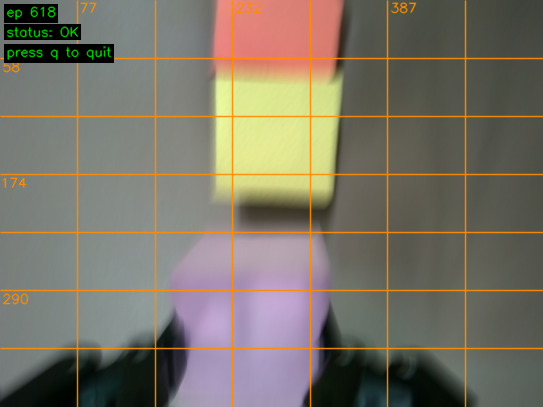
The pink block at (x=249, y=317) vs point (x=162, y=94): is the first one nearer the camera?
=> yes
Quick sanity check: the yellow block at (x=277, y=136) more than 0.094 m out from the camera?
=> yes
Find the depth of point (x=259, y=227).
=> approx. 0.240 m
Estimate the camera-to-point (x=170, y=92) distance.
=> approx. 0.209 m
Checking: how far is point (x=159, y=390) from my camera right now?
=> approx. 0.087 m
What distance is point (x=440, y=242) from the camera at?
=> approx. 0.255 m
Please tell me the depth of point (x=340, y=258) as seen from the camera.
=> approx. 0.251 m
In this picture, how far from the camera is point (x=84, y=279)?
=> approx. 0.238 m
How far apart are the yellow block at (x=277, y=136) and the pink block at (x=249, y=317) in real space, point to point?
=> approx. 0.085 m
